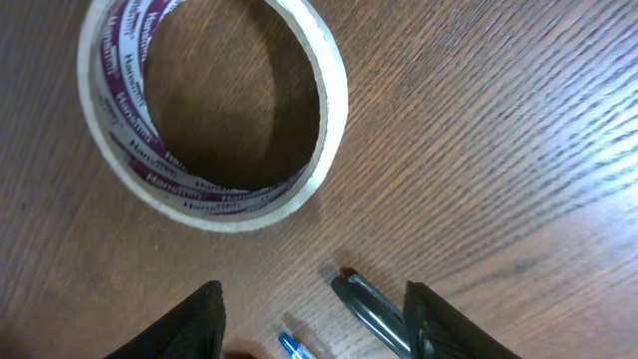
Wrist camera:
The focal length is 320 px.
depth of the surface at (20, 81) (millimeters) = 142
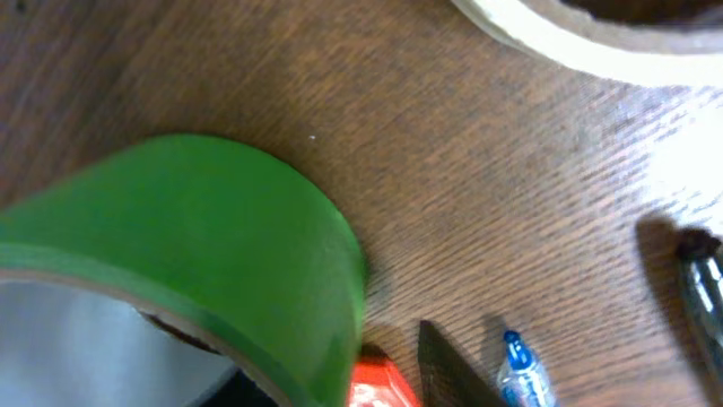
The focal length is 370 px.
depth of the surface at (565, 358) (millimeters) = 110
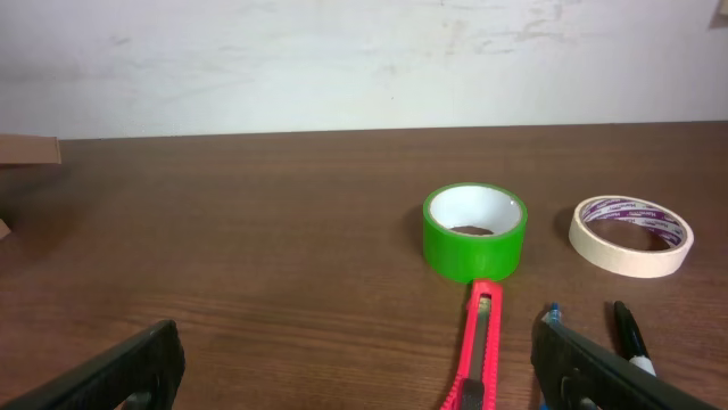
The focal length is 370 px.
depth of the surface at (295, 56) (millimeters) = 584
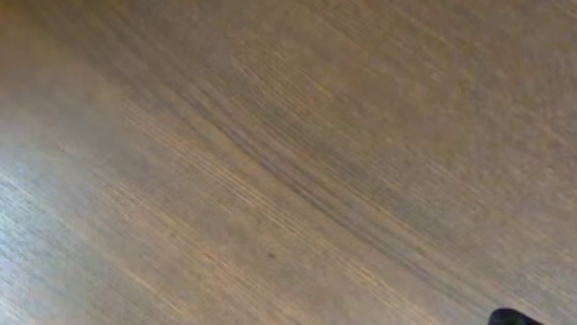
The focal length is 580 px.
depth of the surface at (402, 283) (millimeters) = 356
